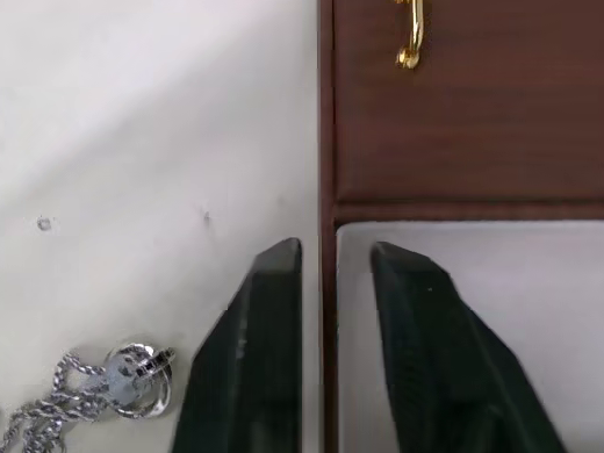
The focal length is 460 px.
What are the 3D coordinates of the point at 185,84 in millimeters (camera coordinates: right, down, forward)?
(-35, -42, 133)

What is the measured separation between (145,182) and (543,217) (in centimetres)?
10.3

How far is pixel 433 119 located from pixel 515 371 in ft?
0.175

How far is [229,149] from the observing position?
0.131 m

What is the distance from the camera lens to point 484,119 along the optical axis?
95 millimetres

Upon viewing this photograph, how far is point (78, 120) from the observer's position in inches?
5.22

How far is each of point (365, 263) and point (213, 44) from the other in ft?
0.260

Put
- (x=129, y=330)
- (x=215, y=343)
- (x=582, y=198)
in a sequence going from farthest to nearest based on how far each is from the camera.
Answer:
(x=129, y=330) → (x=582, y=198) → (x=215, y=343)

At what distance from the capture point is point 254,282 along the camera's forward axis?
7.6 cm

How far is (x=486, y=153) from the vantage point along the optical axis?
0.094m

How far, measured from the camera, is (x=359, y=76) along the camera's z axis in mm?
100

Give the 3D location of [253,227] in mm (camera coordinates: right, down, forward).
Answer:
(-14, 0, 129)

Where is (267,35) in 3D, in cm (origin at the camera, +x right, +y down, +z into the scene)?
(-1.0, -5.6, 13.3)

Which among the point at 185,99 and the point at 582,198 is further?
the point at 185,99

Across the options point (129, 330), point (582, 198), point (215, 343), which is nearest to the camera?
point (215, 343)

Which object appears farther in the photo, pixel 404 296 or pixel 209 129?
pixel 209 129

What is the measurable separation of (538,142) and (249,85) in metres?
0.079

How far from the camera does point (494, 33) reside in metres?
0.098

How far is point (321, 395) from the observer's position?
0.107 meters

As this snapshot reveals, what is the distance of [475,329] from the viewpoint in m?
0.069

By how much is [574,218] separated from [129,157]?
0.379 ft

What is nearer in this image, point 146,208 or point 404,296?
point 404,296

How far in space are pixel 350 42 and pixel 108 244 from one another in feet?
0.282
